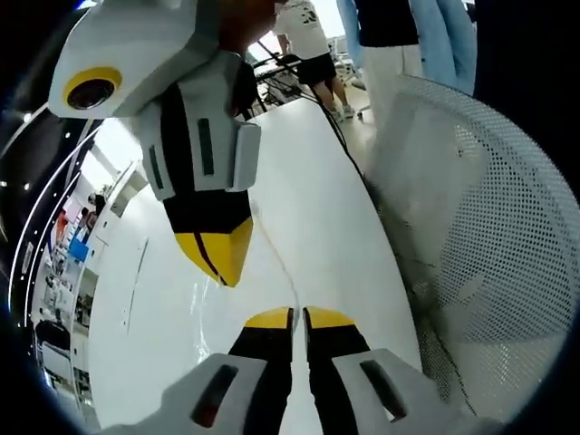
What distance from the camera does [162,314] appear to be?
0.266 metres

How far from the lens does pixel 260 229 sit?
11.73 inches

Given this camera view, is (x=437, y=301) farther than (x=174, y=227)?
Yes

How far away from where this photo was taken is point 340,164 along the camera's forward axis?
31.8cm

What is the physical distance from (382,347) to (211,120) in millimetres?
223

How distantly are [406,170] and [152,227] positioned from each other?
0.653 metres

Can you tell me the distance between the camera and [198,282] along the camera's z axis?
0.283m

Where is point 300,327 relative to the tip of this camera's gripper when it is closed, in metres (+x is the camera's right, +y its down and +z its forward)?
(0.009, 0.070, 0.060)

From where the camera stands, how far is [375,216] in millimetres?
235

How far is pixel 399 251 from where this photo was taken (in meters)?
0.211

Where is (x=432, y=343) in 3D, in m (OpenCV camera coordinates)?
(0.144, 0.132, 0.126)

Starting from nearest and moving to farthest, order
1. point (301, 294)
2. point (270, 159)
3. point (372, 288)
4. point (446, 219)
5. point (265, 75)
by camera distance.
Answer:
point (446, 219) < point (372, 288) < point (301, 294) < point (270, 159) < point (265, 75)

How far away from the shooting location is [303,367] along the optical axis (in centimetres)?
15.8

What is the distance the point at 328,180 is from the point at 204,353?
13.03 inches

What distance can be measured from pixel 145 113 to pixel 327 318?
0.156m

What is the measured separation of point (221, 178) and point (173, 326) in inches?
12.42

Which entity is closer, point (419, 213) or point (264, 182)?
point (419, 213)

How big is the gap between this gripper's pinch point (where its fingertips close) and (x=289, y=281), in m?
0.108

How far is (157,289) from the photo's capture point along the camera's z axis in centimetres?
31.2

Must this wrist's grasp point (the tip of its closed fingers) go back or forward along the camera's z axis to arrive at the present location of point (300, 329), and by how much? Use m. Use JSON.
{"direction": "forward", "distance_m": 0.059}

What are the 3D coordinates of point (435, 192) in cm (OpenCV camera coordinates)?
(14.5, -2.5, 15.7)

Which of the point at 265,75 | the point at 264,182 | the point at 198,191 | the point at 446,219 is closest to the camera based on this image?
the point at 198,191

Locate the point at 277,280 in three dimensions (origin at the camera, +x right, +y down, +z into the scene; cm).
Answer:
(-2.1, 8.1, 23.5)

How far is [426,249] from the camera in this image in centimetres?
17.2

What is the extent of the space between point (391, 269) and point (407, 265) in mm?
27

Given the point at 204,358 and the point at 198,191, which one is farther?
the point at 204,358

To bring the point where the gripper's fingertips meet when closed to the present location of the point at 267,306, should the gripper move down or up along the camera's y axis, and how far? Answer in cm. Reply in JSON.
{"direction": "down", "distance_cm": 6.0}
